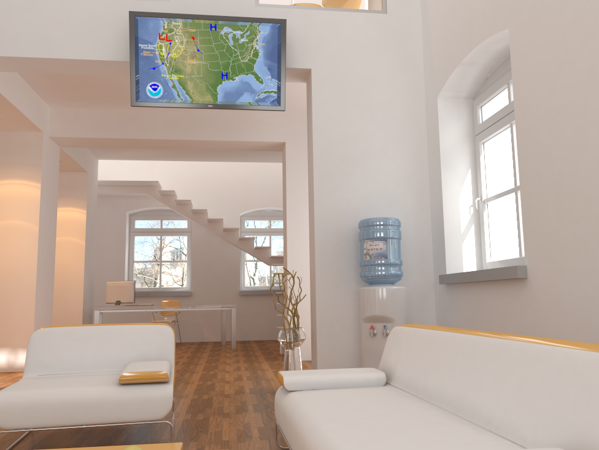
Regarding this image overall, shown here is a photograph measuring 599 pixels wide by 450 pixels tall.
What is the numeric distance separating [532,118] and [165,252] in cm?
1087

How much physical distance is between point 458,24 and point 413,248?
1982mm

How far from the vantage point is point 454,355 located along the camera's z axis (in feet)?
7.27

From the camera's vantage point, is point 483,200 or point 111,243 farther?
point 111,243

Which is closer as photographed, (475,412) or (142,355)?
(475,412)

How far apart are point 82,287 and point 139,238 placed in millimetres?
4215

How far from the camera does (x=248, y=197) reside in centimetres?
1145

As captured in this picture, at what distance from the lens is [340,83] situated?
17.2 ft

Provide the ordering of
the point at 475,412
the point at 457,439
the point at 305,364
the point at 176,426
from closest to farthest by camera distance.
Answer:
the point at 457,439, the point at 475,412, the point at 176,426, the point at 305,364

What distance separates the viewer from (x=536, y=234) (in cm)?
338

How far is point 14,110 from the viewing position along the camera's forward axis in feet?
20.4

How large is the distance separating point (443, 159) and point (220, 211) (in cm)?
706

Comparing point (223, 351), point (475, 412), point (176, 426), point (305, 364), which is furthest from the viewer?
point (223, 351)

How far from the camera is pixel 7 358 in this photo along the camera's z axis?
6603mm

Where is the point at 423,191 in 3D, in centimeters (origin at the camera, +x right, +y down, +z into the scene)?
(118, -32, 519)

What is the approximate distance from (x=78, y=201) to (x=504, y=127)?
281 inches

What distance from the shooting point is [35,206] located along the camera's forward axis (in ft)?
22.6

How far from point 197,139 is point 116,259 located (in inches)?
179

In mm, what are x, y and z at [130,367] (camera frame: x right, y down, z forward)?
(-990, 832, 3193)

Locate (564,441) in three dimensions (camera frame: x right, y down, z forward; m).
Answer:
(0.70, 0.57, 1.43)

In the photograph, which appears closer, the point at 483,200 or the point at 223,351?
the point at 483,200

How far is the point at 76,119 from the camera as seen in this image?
23.9ft

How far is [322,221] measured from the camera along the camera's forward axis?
5022mm
